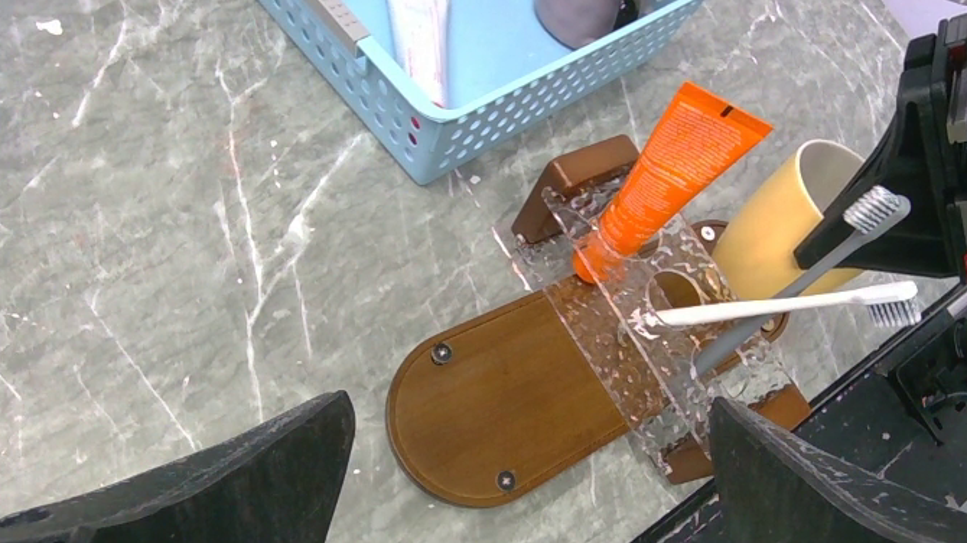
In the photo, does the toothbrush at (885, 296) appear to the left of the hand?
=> nope
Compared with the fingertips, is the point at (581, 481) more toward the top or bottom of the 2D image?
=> bottom
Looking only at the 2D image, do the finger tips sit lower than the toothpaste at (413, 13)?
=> yep
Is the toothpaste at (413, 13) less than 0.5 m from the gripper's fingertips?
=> yep
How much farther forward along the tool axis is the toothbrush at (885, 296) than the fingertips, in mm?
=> 105 mm
